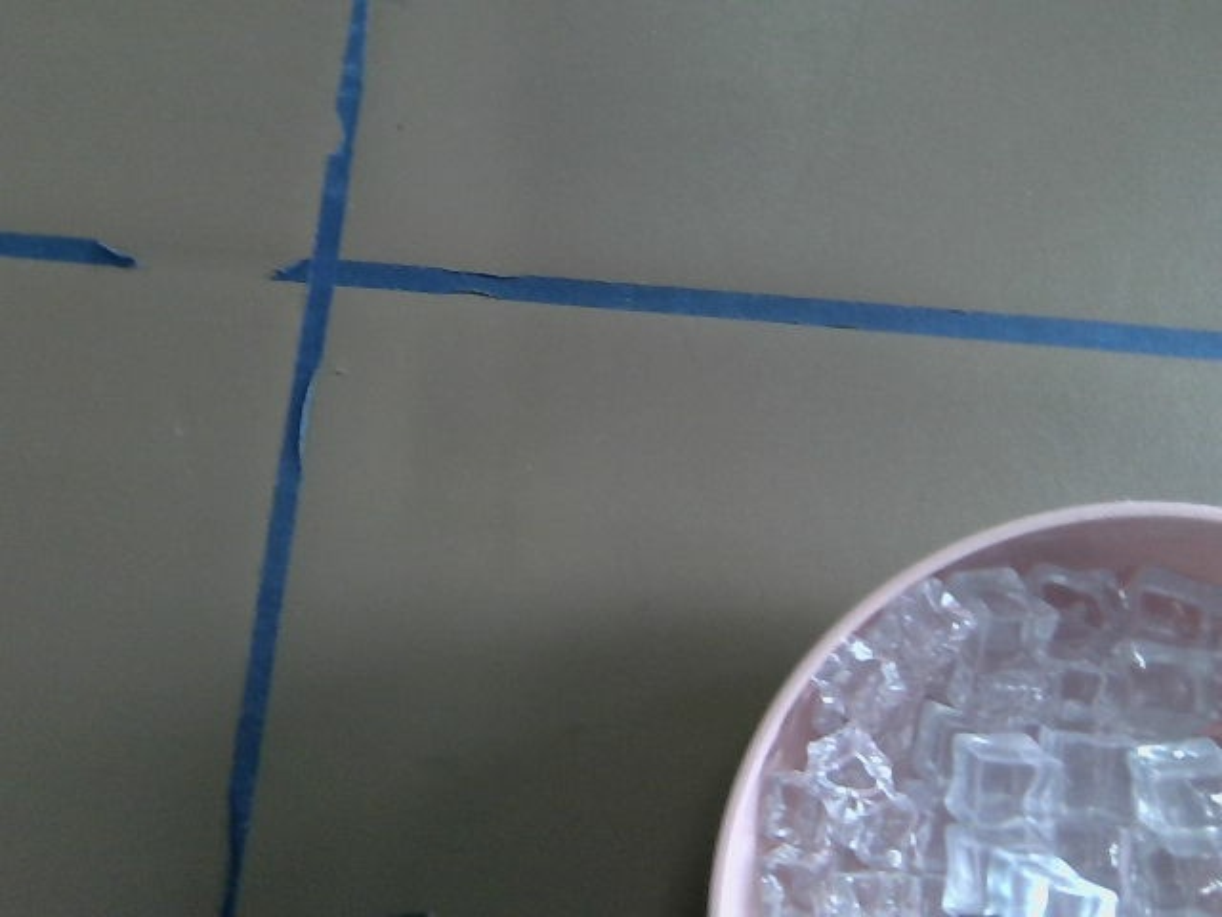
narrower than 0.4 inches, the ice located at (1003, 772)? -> no
